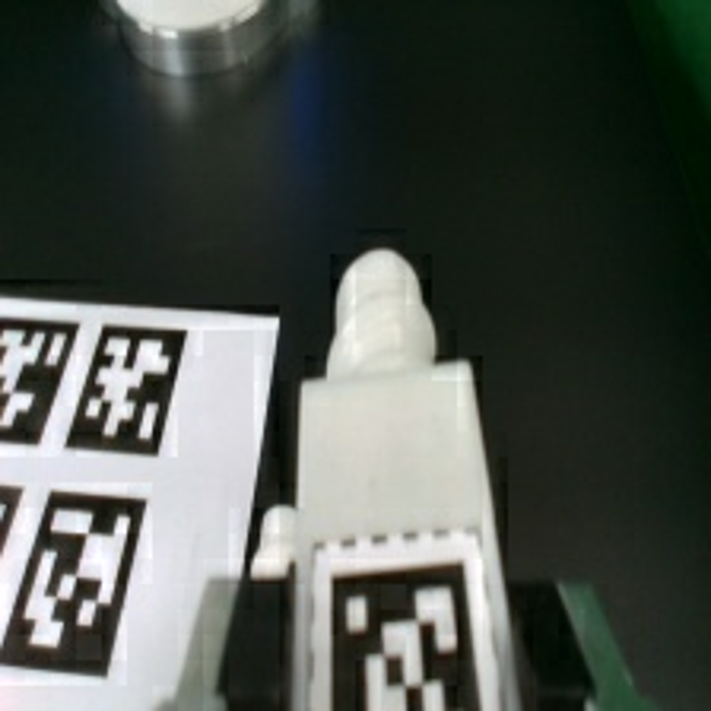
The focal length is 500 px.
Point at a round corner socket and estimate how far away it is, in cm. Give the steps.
Location: (223, 46)
Edge pixels: (125, 38), (271, 38)
Size in pixels = 271 - 125 = 146 px
Physical size ~ 11.3 cm
Distance = focal length * physical size / size in pixels = 500 * 11.3 / 146 = 38.7 cm
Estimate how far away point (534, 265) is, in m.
0.30
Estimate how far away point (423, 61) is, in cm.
38.9
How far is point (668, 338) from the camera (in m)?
0.28
